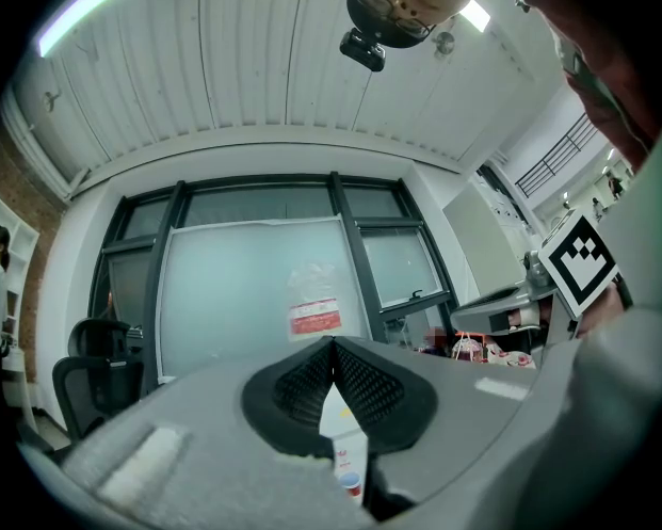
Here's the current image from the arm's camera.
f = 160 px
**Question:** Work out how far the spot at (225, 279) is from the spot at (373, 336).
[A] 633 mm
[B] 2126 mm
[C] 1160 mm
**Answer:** C

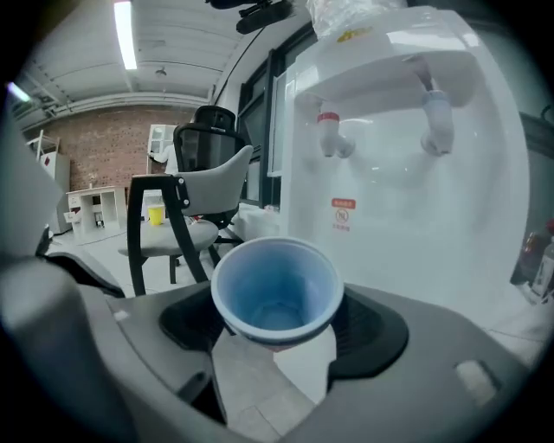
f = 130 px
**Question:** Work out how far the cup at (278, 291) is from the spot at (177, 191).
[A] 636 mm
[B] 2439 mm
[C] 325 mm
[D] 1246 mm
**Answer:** C

